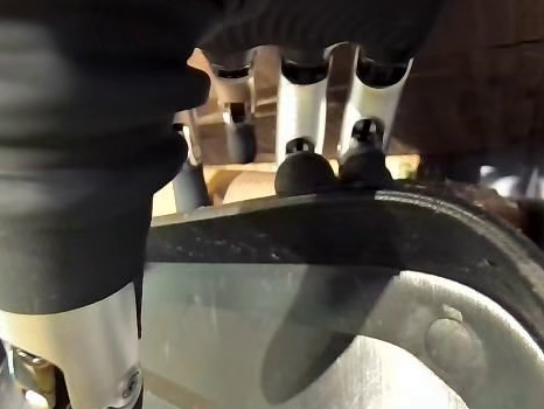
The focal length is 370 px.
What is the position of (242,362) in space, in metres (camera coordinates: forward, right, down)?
(0.128, -0.010, 0.056)

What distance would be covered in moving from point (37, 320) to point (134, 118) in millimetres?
41

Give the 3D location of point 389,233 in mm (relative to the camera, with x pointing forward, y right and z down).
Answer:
(98, 32, 8)

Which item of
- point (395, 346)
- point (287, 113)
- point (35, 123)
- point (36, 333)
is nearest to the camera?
point (35, 123)

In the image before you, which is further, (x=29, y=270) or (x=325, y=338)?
(x=325, y=338)

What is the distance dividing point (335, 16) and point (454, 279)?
0.071 metres

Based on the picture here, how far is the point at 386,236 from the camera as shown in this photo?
100 millimetres

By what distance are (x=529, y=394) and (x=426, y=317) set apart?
27 millimetres

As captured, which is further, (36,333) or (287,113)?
(287,113)

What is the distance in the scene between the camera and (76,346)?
0.069 metres

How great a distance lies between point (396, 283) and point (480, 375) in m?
0.029

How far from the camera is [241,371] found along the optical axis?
127mm

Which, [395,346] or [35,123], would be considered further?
[395,346]

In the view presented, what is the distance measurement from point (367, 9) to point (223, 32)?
0.093 ft

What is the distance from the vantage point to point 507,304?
85 millimetres

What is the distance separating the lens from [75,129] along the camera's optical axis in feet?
0.150

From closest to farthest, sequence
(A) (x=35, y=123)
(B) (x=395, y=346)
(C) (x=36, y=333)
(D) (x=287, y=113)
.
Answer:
1. (A) (x=35, y=123)
2. (C) (x=36, y=333)
3. (B) (x=395, y=346)
4. (D) (x=287, y=113)

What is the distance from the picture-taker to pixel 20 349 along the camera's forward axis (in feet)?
0.226

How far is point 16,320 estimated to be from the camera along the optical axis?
6.5cm

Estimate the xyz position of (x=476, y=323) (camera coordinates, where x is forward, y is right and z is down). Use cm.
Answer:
(9.0, 5.1, 3.0)

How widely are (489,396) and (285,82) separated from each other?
0.117m

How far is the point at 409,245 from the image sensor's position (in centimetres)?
9.8

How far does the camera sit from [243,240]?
0.133 metres
